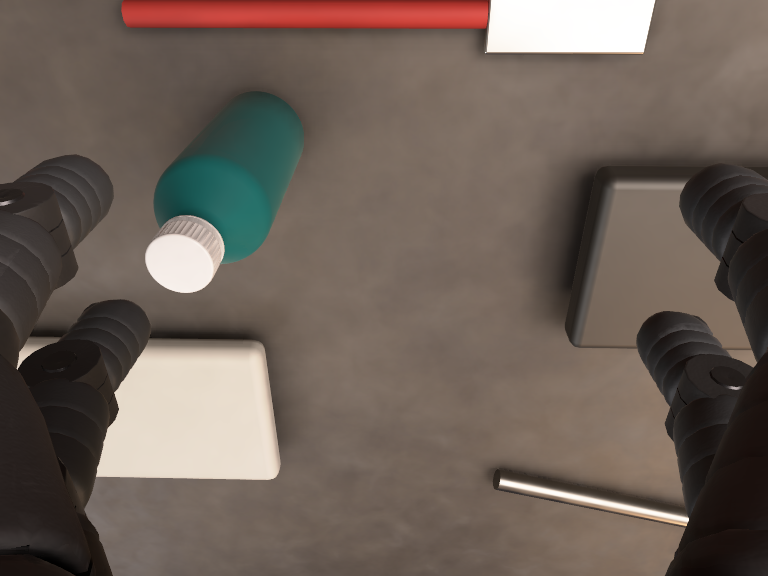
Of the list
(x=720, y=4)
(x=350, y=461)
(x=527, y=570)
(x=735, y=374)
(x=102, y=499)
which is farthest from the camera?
(x=527, y=570)

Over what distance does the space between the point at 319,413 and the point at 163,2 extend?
35.7 cm

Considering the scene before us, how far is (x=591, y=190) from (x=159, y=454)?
429mm

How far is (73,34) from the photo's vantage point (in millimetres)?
376

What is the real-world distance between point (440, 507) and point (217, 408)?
0.878ft

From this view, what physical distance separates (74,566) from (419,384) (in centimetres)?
48.4

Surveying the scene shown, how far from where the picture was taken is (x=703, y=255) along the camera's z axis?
0.40 m

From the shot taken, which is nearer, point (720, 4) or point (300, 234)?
point (720, 4)

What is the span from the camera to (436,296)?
477mm

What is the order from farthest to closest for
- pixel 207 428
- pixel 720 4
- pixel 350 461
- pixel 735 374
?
1. pixel 350 461
2. pixel 207 428
3. pixel 720 4
4. pixel 735 374

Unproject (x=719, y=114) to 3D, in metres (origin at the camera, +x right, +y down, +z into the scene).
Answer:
(0.225, -0.116, 0.393)

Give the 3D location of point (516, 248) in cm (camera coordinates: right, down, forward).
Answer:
(10.2, -3.0, 45.1)

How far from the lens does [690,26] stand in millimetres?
365

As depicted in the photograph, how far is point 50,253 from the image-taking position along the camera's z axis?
9.9 centimetres

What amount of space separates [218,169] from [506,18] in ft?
0.66

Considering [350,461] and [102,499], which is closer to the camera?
[350,461]

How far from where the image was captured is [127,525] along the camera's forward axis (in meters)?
0.65

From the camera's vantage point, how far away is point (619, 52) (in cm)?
36.4

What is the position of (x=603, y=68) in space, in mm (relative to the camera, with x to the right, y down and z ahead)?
(142, -142, 379)

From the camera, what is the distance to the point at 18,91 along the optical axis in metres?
0.40

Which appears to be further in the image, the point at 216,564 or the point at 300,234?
the point at 216,564

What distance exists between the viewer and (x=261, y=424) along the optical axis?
50.7 centimetres

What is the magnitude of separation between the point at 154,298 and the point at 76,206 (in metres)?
0.39
